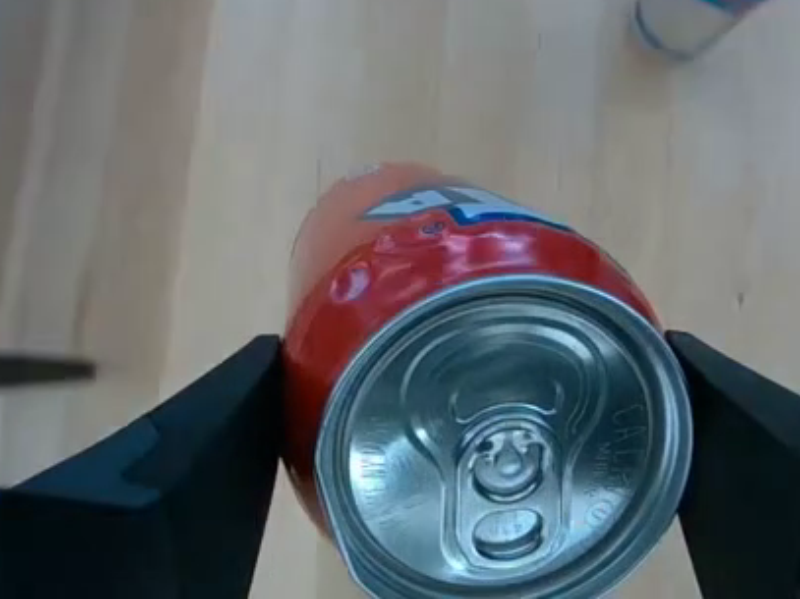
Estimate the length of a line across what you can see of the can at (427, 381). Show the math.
Actual size ≈ 5.4 cm
Endpoints: (285, 381), (683, 381)
Apparent size = 683 − 285 = 398 px
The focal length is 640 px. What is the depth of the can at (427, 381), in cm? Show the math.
Distance from the camera = focal length × actual size / apparent size = 640 × 5.4 / 398 = 8.7 cm
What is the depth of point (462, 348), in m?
0.081
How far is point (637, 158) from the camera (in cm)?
38.2
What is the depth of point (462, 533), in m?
0.086
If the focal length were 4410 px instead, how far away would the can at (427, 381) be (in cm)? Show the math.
Distance from the camera = focal length × actual size / apparent size = 4410 × 5.4 / 398 = 59.8 cm
